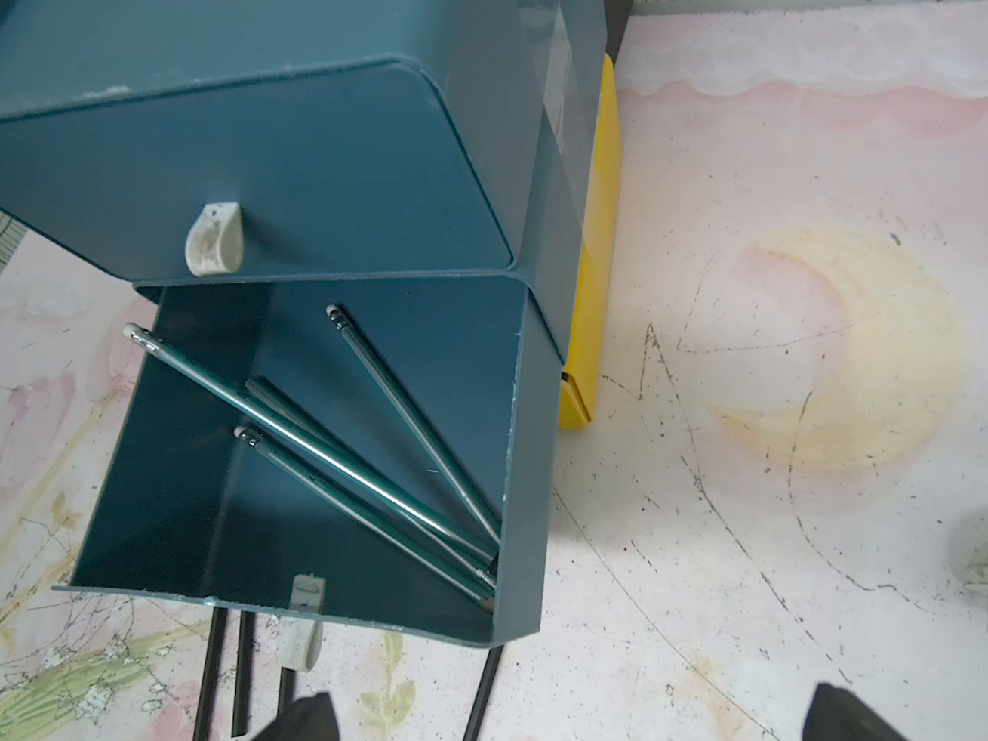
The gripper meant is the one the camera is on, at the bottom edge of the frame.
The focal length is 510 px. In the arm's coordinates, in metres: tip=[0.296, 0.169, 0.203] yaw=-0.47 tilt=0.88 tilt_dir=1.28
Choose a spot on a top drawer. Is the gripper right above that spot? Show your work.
Top drawer: pixel (112, 109)
Where the gripper would land: (642, 684)
Error right in the picture ≈ -0.116 m
Error up in the picture ≈ 0.134 m
Picture right, in the arm's axes = (cos(yaw), sin(yaw)) = (cos(-0.47), sin(-0.47)) = (0.892, -0.453)
Picture up, in the arm's axes = (-sin(yaw), cos(yaw)) = (0.453, 0.892)
Move = error right · picture right + error up · picture up = -0.116 · (0.892, -0.453) + 0.134 · (0.453, 0.892) = (-0.043, 0.172) m
Target = tip + move = (0.296, 0.169) + (-0.043, 0.172) = (0.253, 0.341) m
Distance to move = √((-0.043)² + 0.172²) = 0.177 m
Lined up (within 0.02 m)? 0.177 ≥ 0.02, so no
